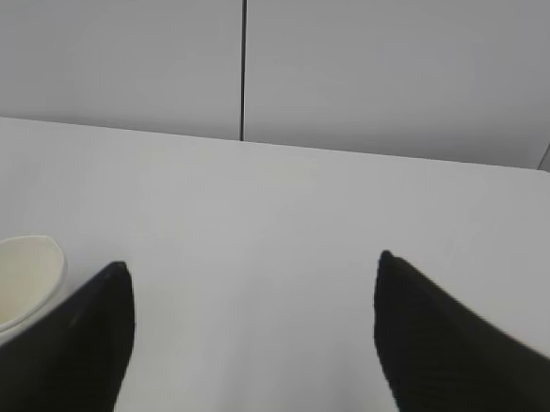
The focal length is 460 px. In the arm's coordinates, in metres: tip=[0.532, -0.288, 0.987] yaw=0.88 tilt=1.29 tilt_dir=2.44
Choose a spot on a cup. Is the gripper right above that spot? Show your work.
Cup: at (10, 282)
Spot straight below the gripper: below the image
Offset right in the image: about -0.159 m
Offset up in the image: about 0.132 m
Image right, in the arm's axes = (cos(yaw), sin(yaw)) = (cos(0.88), sin(0.88)) = (0.637, 0.771)
Image up, in the arm's axes = (-sin(yaw), cos(yaw)) = (-0.771, 0.637)
Move = offset right * image right + offset up * image up = -0.159 * (0.637, 0.771) + 0.132 * (-0.771, 0.637) = (-0.203, -0.039) m
Goal = tip + move = (0.532, -0.288) + (-0.203, -0.039) = (0.329, -0.327) m
Distance to move = sqrt((-0.203)^2 + (-0.039)^2) = 0.207 m
Lined up (within 0.02 m)? 0.207 >= 0.02, so no
